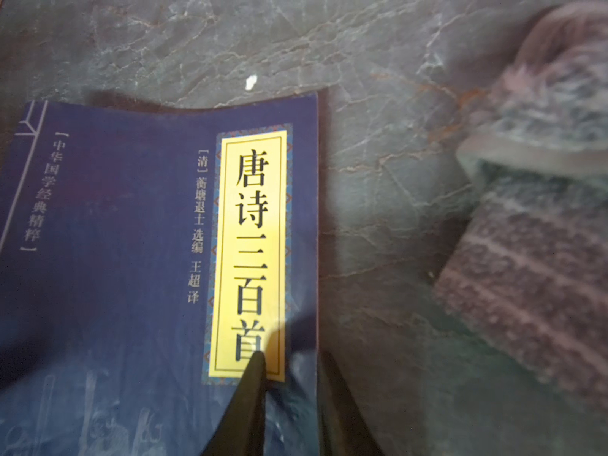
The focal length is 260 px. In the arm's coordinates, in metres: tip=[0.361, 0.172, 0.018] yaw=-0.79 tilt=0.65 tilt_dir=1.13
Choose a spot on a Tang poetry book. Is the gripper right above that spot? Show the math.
Tang poetry book: pixel (109, 257)
Going straight down, the gripper lands at: (293, 370)
Error right in the picture ~ -0.084 m
Error up in the picture ~ 0.039 m
Picture right, in the arm's axes = (cos(yaw), sin(yaw)) = (cos(-0.79), sin(-0.79)) = (0.704, -0.710)
Picture up, in the arm's axes = (-sin(yaw), cos(yaw)) = (0.710, 0.704)
Move = error right * picture right + error up * picture up = -0.084 * (0.704, -0.710) + 0.039 * (0.710, 0.704) = (-0.031, 0.087) m
New position = tip + move = (0.361, 0.172) + (-0.031, 0.087) = (0.330, 0.259) m
Length of the move = sqrt((-0.031)**2 + 0.087**2) = 0.092 m
Lined up (within 0.02 m)? 0.092 >= 0.02, so no
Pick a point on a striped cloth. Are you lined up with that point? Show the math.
Striped cloth: pixel (563, 245)
Going straight down, the gripper lands at: (293, 370)
Error right in the picture ~ 0.074 m
Error up in the picture ~ 0.042 m
Picture right, in the arm's axes = (cos(yaw), sin(yaw)) = (cos(-0.79), sin(-0.79)) = (0.704, -0.710)
Picture up, in the arm's axes = (-sin(yaw), cos(yaw)) = (0.710, 0.704)
Move = error right * picture right + error up * picture up = 0.074 * (0.704, -0.710) + 0.042 * (0.710, 0.704) = (0.082, -0.023) m
New position = tip + move = (0.361, 0.172) + (0.082, -0.023) = (0.443, 0.149) m
Length of the move = sqrt(0.082**2 + (-0.023)**2) = 0.085 m
Lined up (within 0.02 m)? 0.085 >= 0.02, so no
